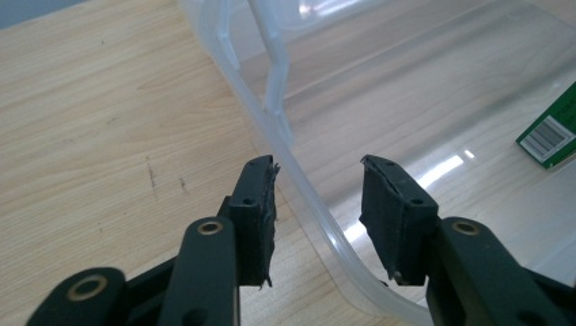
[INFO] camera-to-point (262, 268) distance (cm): 7.9
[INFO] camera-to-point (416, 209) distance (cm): 7.4
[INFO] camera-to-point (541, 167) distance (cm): 20.3
